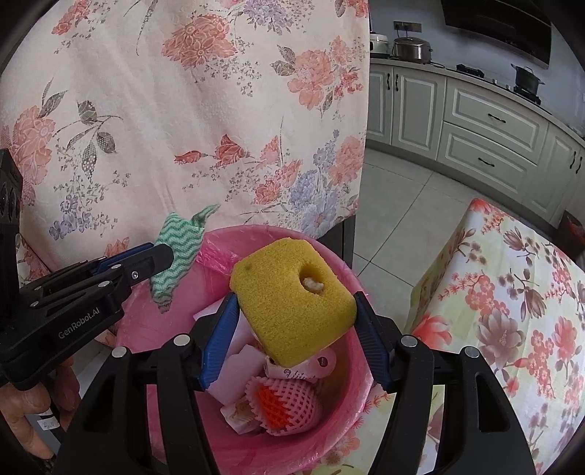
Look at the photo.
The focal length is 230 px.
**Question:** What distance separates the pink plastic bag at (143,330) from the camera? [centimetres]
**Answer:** 18.9 centimetres

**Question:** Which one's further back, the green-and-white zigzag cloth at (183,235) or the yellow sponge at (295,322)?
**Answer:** the green-and-white zigzag cloth

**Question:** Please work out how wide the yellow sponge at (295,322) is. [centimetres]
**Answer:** 5.1 centimetres

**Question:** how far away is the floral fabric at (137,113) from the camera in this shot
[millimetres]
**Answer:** 170 millimetres

